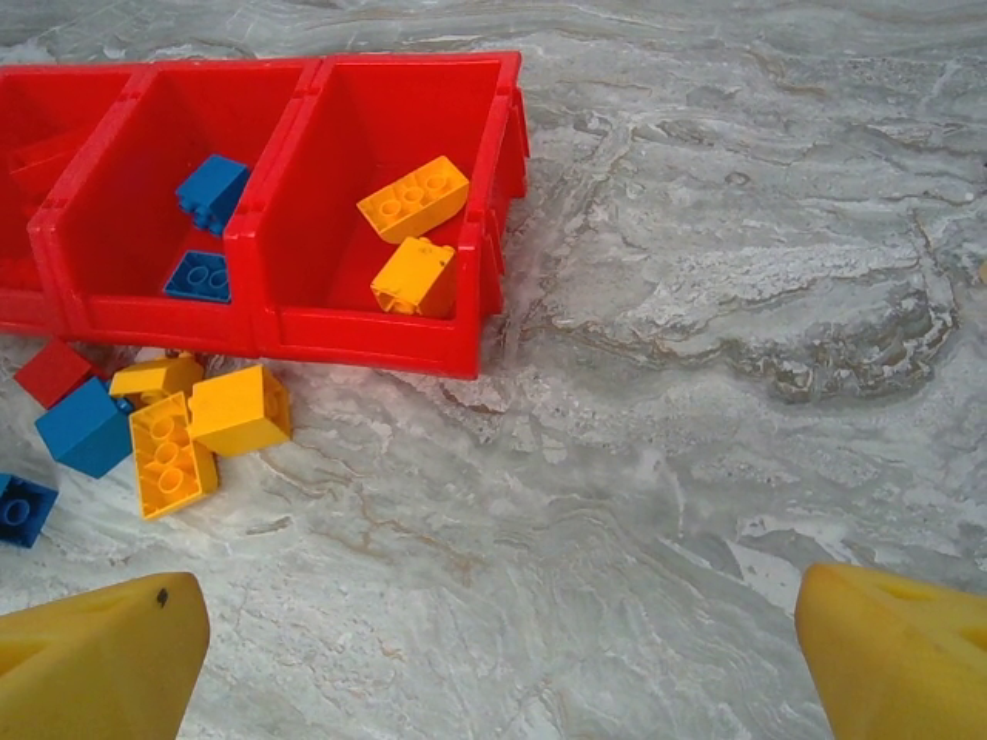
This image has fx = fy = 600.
[request] In which direction, rightward or leftward from the camera, would a sideways sweep of the yellow lego located at (420, 201) bring it into contact with the blue brick located at (84, 430)?
A. leftward
B. rightward
[reply] A
[request] Assuming the lens faces north, is the red lego located at (56, 370) east or west of the yellow lego located at (420, 201)?
A. west
B. east
[reply] A
